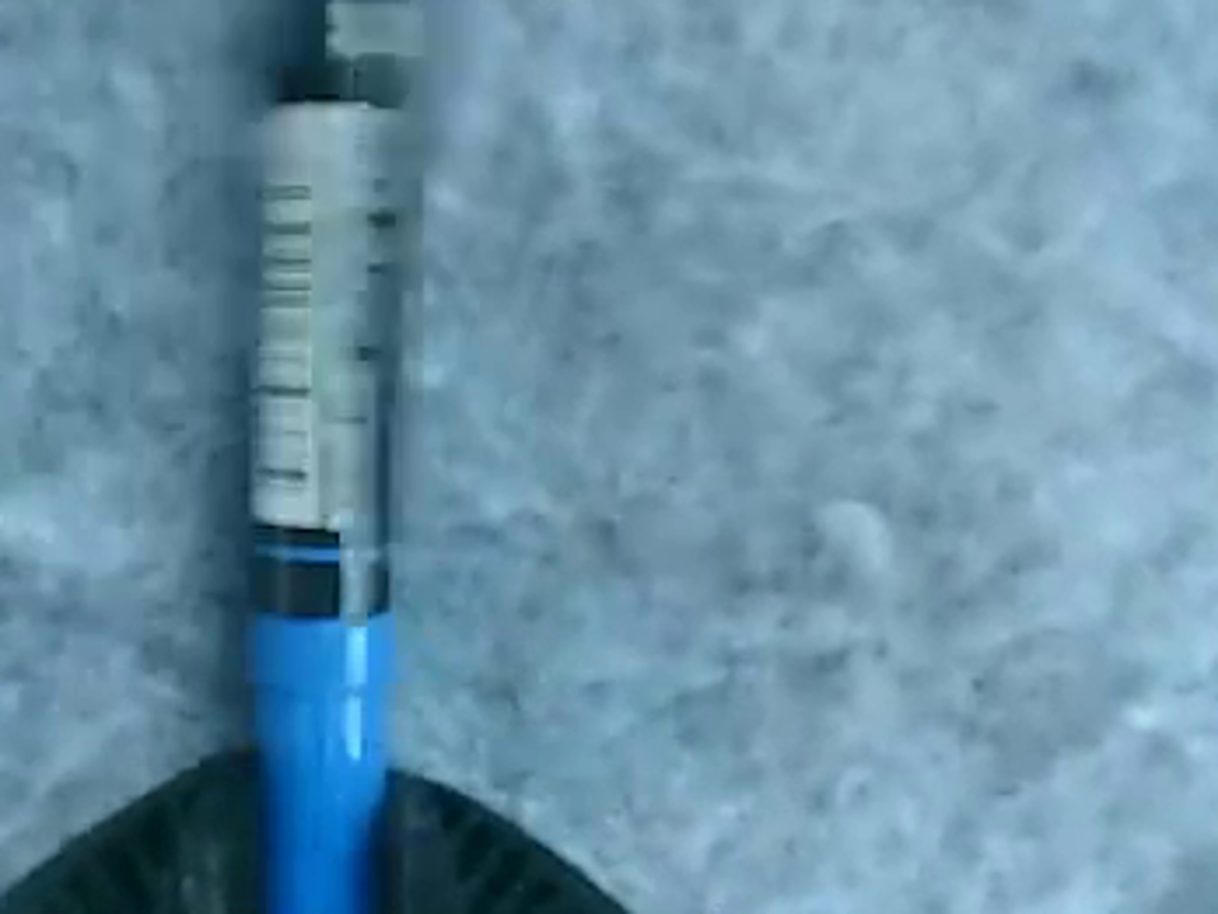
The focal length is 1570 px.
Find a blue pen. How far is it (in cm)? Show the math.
Pixel: (341, 131)
Endpoints: (260, 308), (396, 318)
Span in pixels = sqrt((396 - 260)**2 + (318 - 308)**2) = 136 px
Physical span ~ 1.0 cm
Distance from the camera = focal length * physical span / span in pixels = 1570 * 1.0 / 136 = 11.5 cm
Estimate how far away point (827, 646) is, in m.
0.12
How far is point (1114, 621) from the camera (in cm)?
12.3
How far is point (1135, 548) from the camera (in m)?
0.12
